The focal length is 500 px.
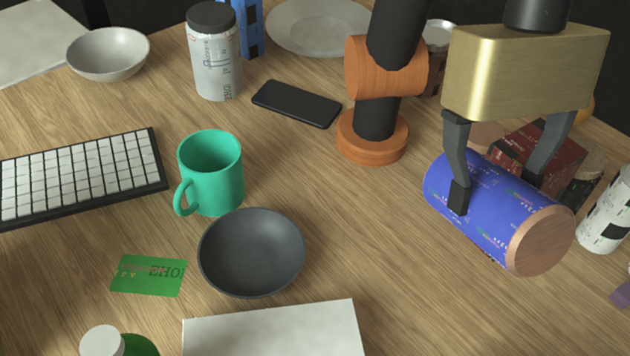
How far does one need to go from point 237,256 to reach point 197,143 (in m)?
0.17

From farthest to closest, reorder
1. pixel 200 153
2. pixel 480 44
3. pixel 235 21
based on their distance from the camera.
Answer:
pixel 235 21
pixel 200 153
pixel 480 44

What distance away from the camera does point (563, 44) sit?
34.7 cm

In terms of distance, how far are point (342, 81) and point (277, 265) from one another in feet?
1.32

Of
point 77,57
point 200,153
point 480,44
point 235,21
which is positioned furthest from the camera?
point 77,57

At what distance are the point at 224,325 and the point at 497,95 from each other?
14.97 inches

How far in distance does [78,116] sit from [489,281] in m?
0.68

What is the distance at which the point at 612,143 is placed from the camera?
0.83 m

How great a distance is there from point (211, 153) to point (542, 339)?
19.41 inches

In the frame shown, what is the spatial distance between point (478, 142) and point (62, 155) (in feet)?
1.95

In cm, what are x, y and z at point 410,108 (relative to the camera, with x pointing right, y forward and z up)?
(16.5, 86.8, 12.0)

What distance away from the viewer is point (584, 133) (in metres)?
0.84

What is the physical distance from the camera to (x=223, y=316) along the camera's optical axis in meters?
0.56

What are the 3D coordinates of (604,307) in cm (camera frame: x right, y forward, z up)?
(36.4, 63.1, -16.3)

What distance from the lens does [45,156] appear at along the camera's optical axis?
2.420ft

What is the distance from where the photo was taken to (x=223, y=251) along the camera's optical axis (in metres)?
0.65

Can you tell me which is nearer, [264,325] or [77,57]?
[264,325]

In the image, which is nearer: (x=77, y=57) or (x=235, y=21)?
(x=235, y=21)

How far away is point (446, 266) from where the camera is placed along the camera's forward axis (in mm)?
661

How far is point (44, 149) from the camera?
2.528ft

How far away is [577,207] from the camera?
27.40 inches

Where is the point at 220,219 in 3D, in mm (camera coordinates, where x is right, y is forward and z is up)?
(-124, 656, -54)
